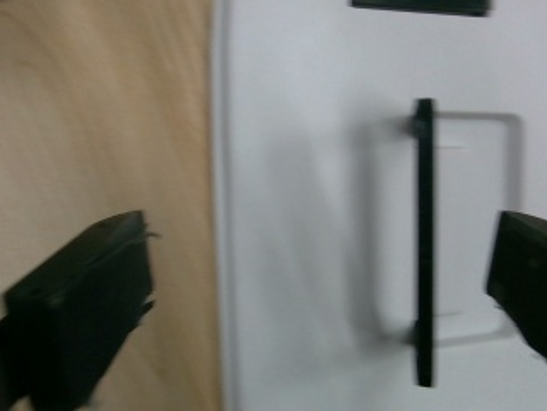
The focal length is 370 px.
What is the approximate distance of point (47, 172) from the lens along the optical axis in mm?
163

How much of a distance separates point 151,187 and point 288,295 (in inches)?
3.28

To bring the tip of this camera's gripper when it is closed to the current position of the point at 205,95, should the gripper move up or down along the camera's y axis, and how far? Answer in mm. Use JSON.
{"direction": "up", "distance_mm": 57}

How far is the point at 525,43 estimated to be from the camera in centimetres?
20.2

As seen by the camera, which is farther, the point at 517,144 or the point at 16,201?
the point at 517,144

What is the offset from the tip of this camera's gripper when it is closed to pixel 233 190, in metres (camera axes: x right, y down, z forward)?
(-0.032, -0.013, 0.066)

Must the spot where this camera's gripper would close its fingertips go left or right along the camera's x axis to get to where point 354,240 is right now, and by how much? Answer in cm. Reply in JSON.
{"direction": "right", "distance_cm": 2.9}

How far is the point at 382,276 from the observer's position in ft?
0.638

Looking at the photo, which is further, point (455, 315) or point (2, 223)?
point (455, 315)

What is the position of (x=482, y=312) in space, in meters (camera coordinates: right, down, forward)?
(0.120, 0.061, 0.207)

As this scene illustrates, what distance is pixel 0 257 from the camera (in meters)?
0.162

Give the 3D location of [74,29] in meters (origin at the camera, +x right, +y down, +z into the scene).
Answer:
(-0.085, -0.075, 0.162)

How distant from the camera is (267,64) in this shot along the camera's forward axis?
6.97 inches

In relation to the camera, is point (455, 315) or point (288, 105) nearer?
point (288, 105)

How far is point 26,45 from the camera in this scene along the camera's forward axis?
0.522 ft

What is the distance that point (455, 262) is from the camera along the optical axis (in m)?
0.202

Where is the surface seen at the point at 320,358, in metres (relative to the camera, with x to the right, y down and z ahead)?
(0.024, 0.079, 0.191)

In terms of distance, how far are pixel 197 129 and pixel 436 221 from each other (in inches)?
5.27

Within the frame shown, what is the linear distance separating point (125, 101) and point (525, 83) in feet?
0.698

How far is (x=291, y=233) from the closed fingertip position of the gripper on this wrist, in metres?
0.073

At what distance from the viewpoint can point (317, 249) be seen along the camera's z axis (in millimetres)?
187

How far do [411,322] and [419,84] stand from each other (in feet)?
0.418

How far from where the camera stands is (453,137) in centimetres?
19.7

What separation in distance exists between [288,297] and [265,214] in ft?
0.140

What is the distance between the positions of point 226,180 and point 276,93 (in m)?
0.048
